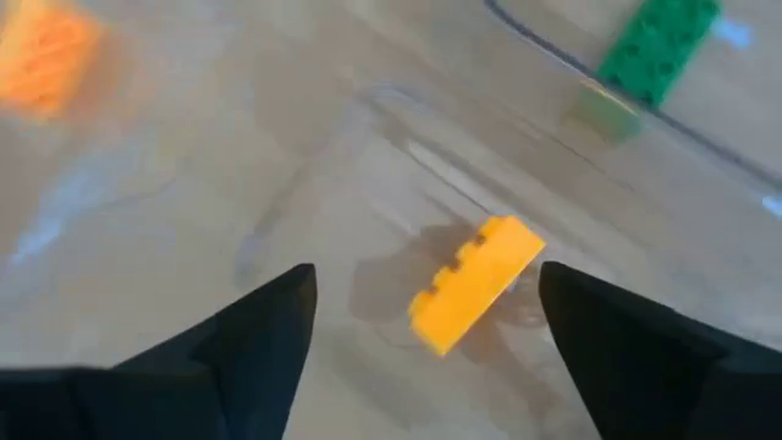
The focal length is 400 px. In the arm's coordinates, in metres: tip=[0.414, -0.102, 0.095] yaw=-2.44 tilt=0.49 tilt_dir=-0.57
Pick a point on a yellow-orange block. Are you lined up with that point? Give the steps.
Yellow-orange block: at (475, 284)
Where the gripper would land: (439, 272)
Offset right in the picture ≈ 0.017 m
Offset up in the picture ≈ -0.002 m
Picture right, in the arm's axes = (cos(yaw), sin(yaw)) = (cos(-2.44), sin(-2.44)) = (-0.764, -0.645)
Picture up, in the arm's axes = (-sin(yaw), cos(yaw)) = (0.645, -0.764)
Move = offset right × picture right + offset up × picture up = 0.017 × (-0.764, -0.645) + (-0.002) × (0.645, -0.764) = (-0.014, -0.009) m
Goal = tip + move = (0.414, -0.102) + (-0.014, -0.009) = (0.400, -0.111) m
Distance to move = √((-0.014)² + (-0.009)²) = 0.017 m
Lined up (within 0.02 m)? 0.017 < 0.02, so yes
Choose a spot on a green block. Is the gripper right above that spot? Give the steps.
Green block: at (661, 49)
Where the gripper would land: (439, 272)
Offset right in the picture ≈ 0.111 m
Offset up in the picture ≈ 0.112 m
Picture right, in the arm's axes = (cos(yaw), sin(yaw)) = (cos(-2.44), sin(-2.44)) = (-0.764, -0.645)
Picture up, in the arm's axes = (-sin(yaw), cos(yaw)) = (0.645, -0.764)
Move = offset right × picture right + offset up × picture up = 0.111 × (-0.764, -0.645) + 0.112 × (0.645, -0.764) = (-0.013, -0.157) m
Goal = tip + move = (0.414, -0.102) + (-0.013, -0.157) = (0.401, -0.259) m
Distance to move = √((-0.013)² + (-0.157)²) = 0.158 m
Lined up (within 0.02 m)? 0.158 ≥ 0.02, so no
